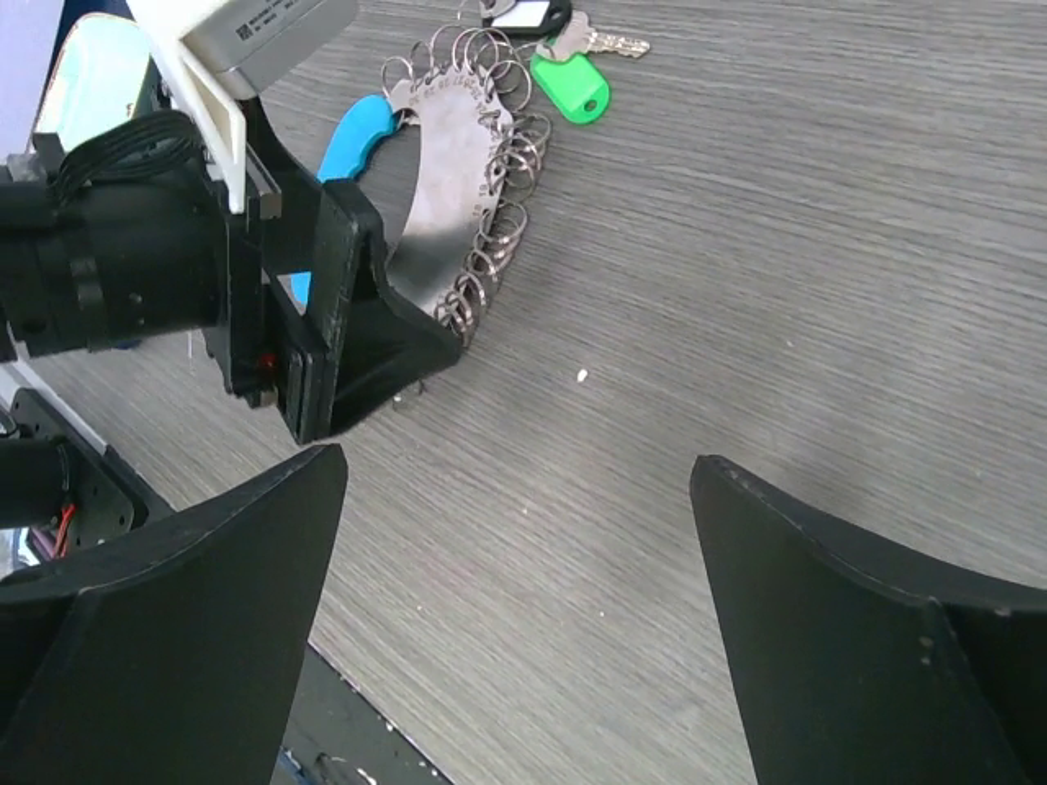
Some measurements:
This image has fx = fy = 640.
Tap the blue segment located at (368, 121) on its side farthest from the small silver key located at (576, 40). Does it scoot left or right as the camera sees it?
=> right
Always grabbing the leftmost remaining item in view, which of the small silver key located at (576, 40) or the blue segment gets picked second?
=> the small silver key
